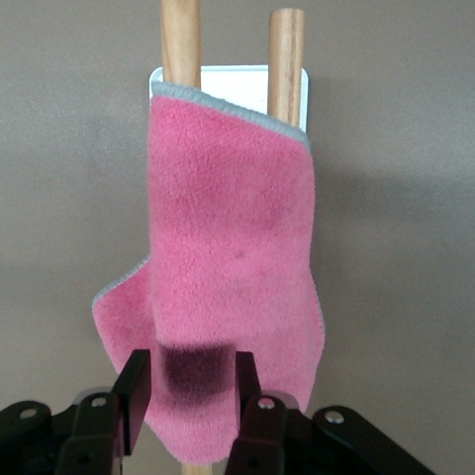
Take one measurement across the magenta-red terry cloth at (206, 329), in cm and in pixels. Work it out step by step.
True span ≈ 15.0 cm
Endpoints: (172, 454), (265, 116)
Span in pixels = √((265 - 172)² + (454 - 116)²) = 351 px
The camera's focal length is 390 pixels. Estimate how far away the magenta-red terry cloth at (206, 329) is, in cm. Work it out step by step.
Depth = focal length · true span / span in pixels = 390 · 15.0 / 351 = 16.7 cm
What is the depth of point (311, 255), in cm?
28.7
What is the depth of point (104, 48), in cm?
26.2
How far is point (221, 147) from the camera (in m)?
0.141
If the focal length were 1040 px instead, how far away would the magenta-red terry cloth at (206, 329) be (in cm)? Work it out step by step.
Depth = focal length · true span / span in pixels = 1040 · 15.0 / 351 = 44.4 cm
